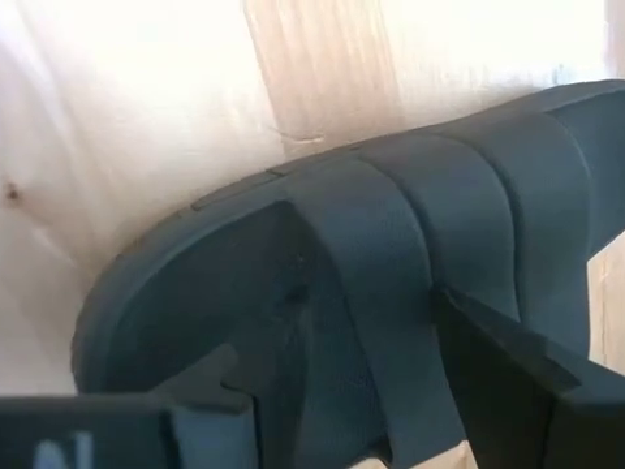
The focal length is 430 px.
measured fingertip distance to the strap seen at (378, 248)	1.7 cm
